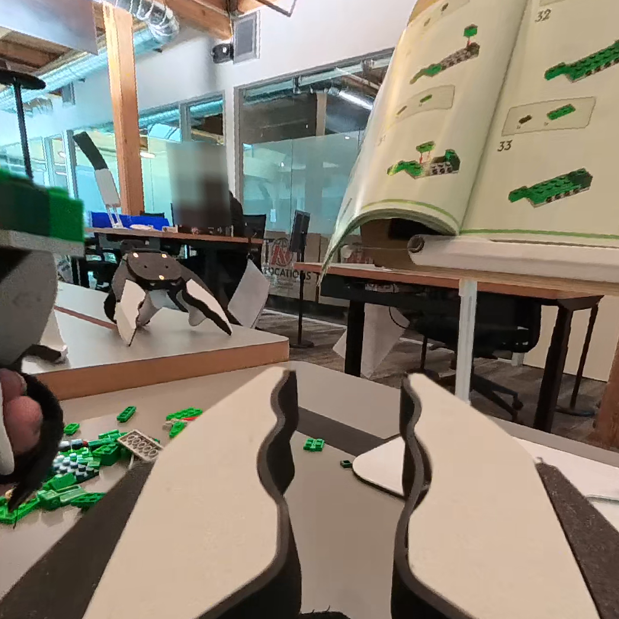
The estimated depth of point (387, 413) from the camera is 481 millimeters.
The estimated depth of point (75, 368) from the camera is 493 millimeters.
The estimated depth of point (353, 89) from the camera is 4994 millimeters.
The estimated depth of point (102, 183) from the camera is 3620 millimeters.
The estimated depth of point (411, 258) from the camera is 360 millimeters.
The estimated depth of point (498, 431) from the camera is 96 millimeters.
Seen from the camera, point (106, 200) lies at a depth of 3668 millimeters.
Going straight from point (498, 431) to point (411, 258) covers 273 millimeters.
